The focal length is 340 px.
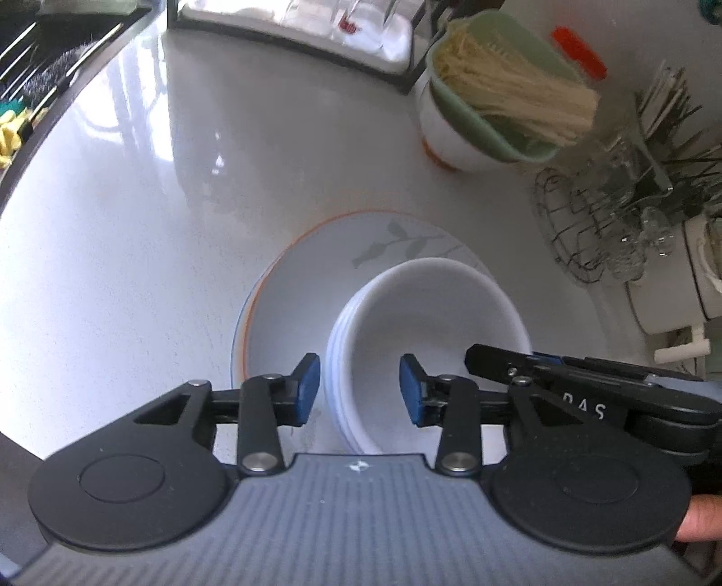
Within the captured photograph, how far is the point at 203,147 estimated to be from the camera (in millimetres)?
229

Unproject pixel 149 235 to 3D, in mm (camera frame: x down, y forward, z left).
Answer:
(-33, 197, 144)

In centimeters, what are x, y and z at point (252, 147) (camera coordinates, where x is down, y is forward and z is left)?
(-11.0, 24.5, 8.7)

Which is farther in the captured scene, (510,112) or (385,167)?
(385,167)

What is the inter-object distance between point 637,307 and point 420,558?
0.578m

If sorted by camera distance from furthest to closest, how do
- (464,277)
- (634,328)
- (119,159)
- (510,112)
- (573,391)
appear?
1. (634,328)
2. (510,112)
3. (119,159)
4. (464,277)
5. (573,391)

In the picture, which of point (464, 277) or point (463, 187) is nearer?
point (464, 277)

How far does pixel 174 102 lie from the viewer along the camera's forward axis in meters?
0.228

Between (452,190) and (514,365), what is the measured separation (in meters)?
0.204

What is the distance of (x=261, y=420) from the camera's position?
0.076m

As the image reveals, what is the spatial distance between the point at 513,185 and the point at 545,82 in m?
0.159

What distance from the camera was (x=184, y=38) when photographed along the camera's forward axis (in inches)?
9.83

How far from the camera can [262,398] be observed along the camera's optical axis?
0.088m

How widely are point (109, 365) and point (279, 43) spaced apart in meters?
0.333

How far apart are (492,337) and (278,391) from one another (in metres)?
0.133

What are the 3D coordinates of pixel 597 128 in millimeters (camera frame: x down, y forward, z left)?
(-194, 312, -291)

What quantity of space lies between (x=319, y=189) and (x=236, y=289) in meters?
0.102

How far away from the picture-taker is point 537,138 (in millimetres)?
236

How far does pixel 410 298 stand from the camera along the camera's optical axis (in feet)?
0.584

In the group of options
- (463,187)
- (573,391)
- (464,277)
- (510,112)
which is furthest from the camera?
(463,187)

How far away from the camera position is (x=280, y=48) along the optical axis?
0.289 metres

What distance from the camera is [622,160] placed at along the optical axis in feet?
0.990
